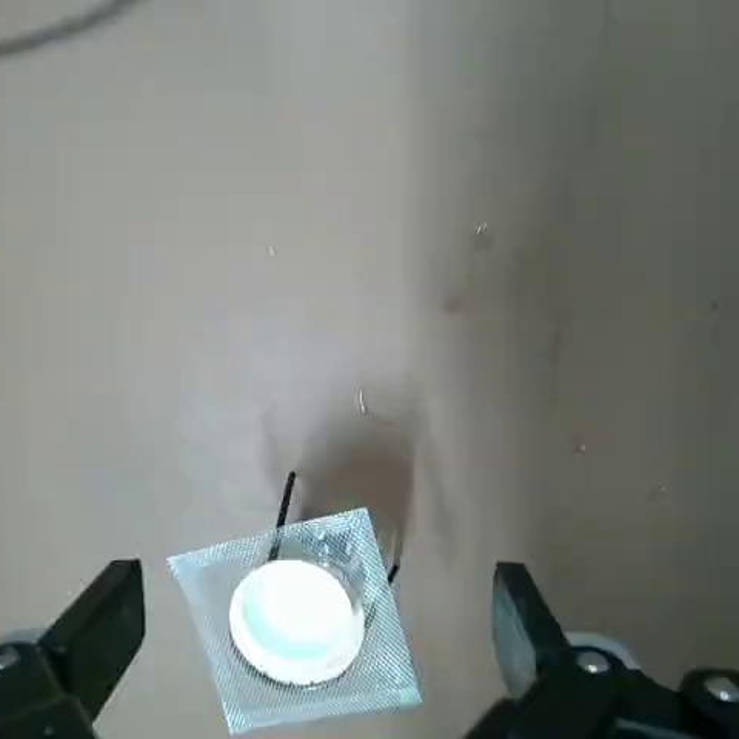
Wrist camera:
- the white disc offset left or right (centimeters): 2.8 left
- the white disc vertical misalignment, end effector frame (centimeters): 12.2 down
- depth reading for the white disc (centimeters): 35.4
